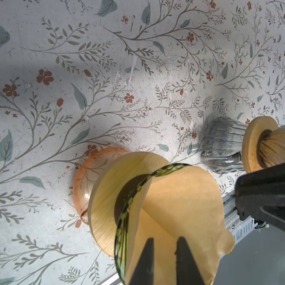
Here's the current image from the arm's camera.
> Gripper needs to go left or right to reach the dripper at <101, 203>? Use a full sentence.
Measured against the claw, the dripper at <101, 203> lies left.
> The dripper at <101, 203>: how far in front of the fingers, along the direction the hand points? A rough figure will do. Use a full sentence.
The remaining forward travel before the fingers are even with the dripper at <101, 203> is 6 centimeters.
